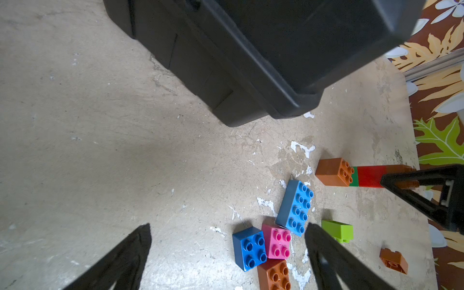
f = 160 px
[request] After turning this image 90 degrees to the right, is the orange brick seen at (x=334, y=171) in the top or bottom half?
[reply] bottom
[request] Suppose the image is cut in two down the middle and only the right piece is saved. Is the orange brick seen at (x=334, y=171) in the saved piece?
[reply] yes
